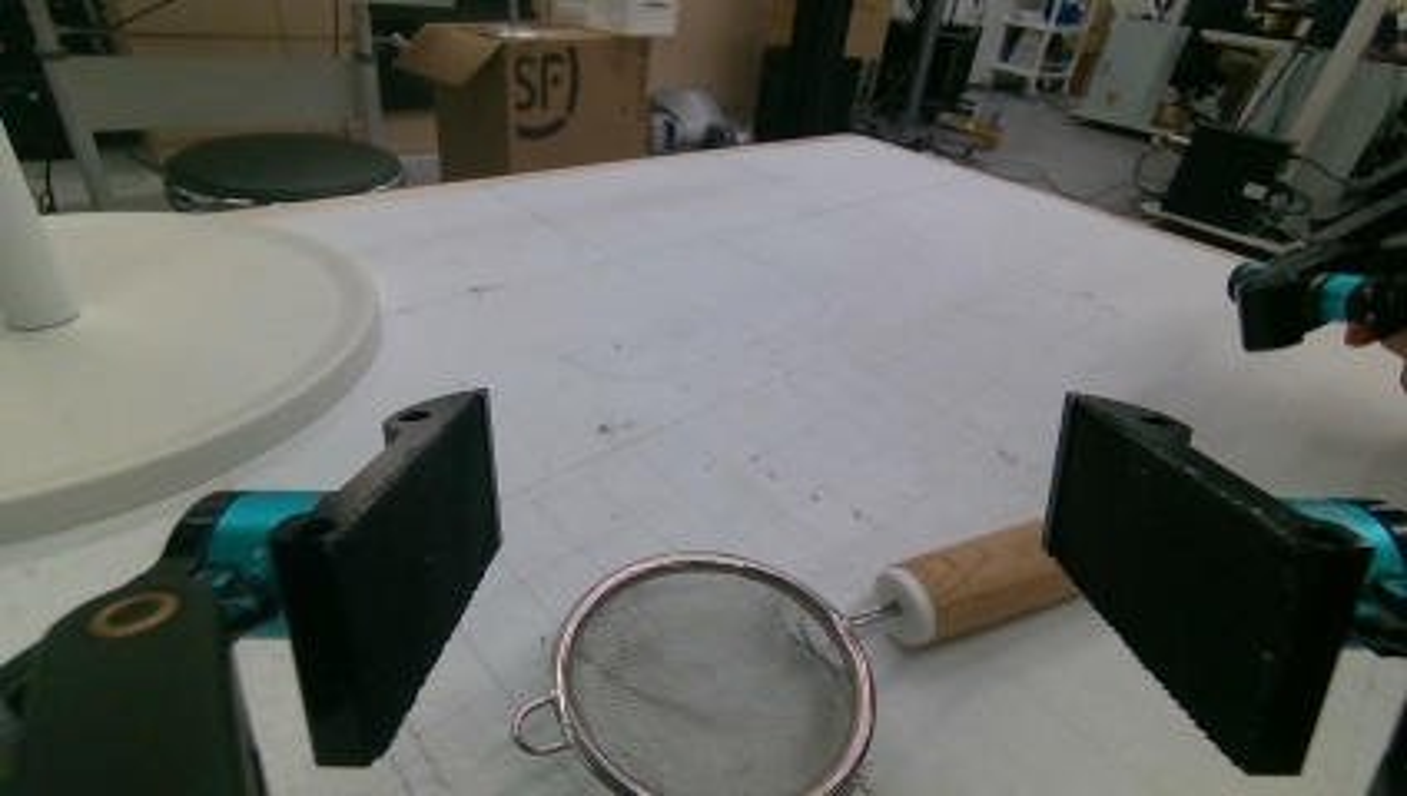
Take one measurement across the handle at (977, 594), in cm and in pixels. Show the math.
True size ~ 2.1 cm
Edges: (961, 545), (987, 624)
Size in the image = sqrt((987 - 961)**2 + (624 - 545)**2) = 83 px
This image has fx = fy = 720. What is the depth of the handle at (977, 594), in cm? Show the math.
Distance from the camera = focal length * true size / size in the image = 720 * 2.1 / 83 = 18.2 cm
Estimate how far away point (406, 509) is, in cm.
7.6
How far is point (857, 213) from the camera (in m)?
0.49
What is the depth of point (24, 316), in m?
0.24
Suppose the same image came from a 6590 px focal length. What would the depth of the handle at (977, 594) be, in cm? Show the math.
Distance from the camera = focal length * true size / size in the image = 6590 * 2.1 / 83 = 166.7 cm
